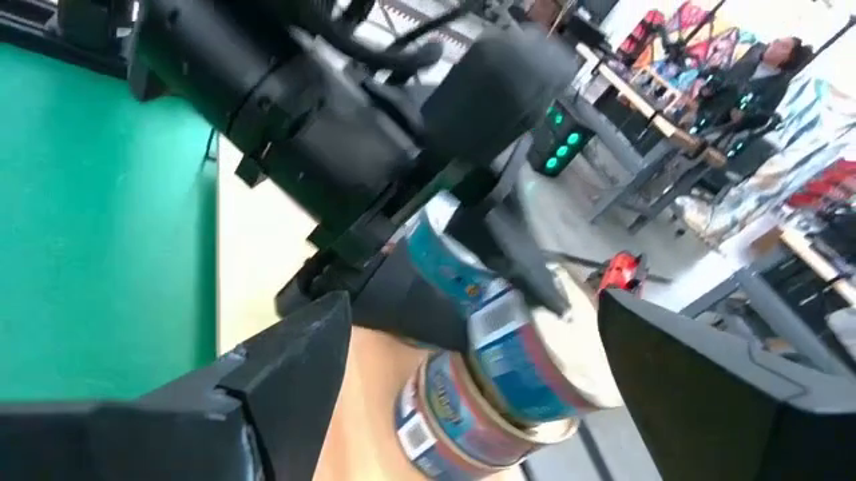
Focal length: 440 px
How much more must the gripper move forward for its fingers to be level with the blue-labelled can at (x=495, y=442)?
A) 0.08 metres
B) 0.05 metres
C) 0.12 metres
D) 0.18 metres
Answer: A) 0.08 metres
Q: Based on the wrist camera image, which vertical direction must the end effector shift to point directly at the blue-labelled can at (x=495, y=442)?
A) down
B) up
Answer: A) down
Do I correct left or right to get aligned with the blue-labelled can at (x=495, y=442)?
A) left
B) right
Answer: B) right
